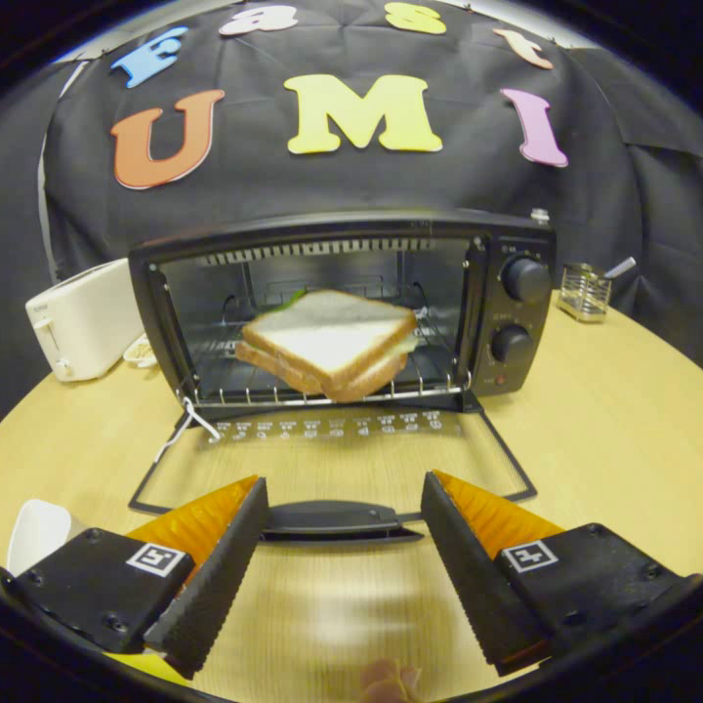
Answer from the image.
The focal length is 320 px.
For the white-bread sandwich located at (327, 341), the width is 127 mm.
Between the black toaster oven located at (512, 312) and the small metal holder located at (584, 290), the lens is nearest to the black toaster oven.
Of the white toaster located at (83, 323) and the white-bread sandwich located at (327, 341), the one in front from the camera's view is the white-bread sandwich.
